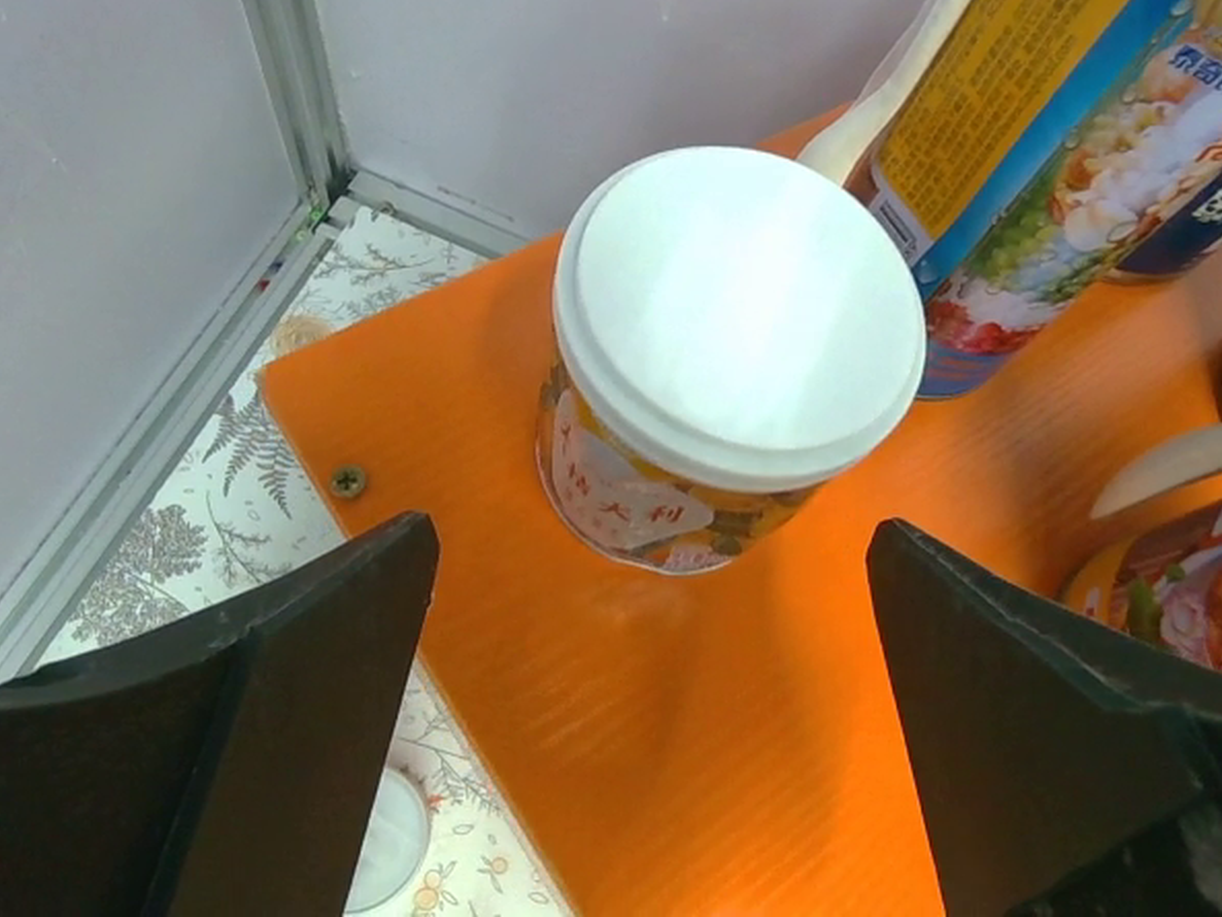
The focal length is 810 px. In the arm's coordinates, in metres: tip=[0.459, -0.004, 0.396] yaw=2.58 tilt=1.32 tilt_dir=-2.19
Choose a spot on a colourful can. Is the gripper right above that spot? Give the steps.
Colourful can: at (1113, 62)
Where the gripper would land: (642, 533)
Offset right in the picture ≈ 0.063 m
Offset up in the picture ≈ 0.063 m
Picture right, in the arm's axes = (cos(yaw), sin(yaw)) = (cos(2.58), sin(2.58)) = (-0.846, 0.533)
Picture up, in the arm's axes = (-sin(yaw), cos(yaw)) = (-0.533, -0.846)
Move = offset right × picture right + offset up × picture up = 0.063 × (-0.846, 0.533) + 0.063 × (-0.533, -0.846) = (-0.087, -0.020) m
New position = tip + move = (0.459, -0.004) + (-0.087, -0.020) = (0.372, -0.024) m
Length of the move = √((-0.087)² + (-0.020)²) = 0.089 m
Lined up (within 0.02 m)? 0.089 ≥ 0.02, so no
